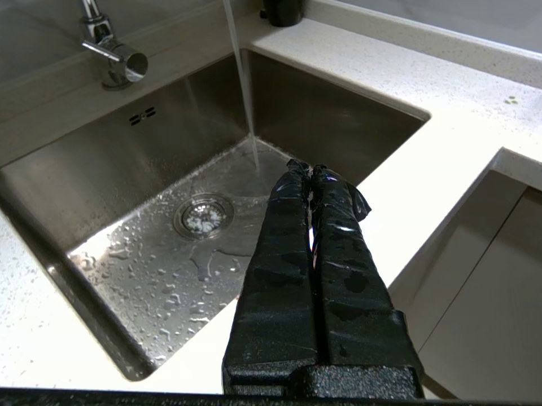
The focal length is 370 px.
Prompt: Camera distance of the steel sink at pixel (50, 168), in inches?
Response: 22

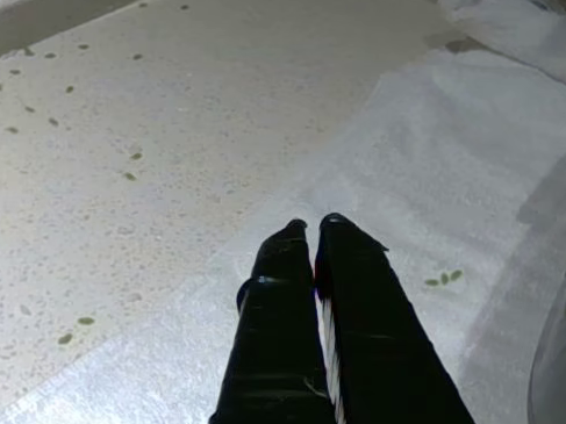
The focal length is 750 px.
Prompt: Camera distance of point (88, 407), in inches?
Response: 14

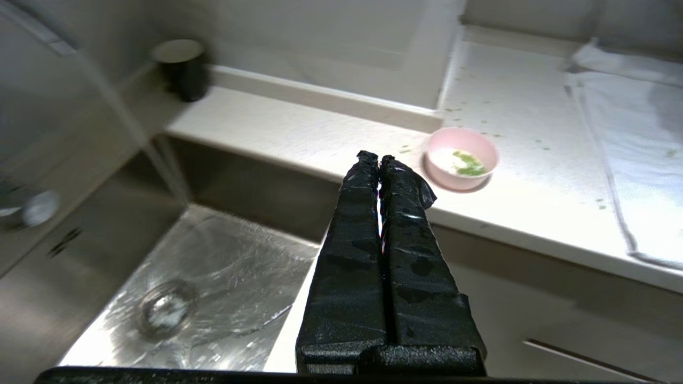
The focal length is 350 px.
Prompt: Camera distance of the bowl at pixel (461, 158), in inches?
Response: 24

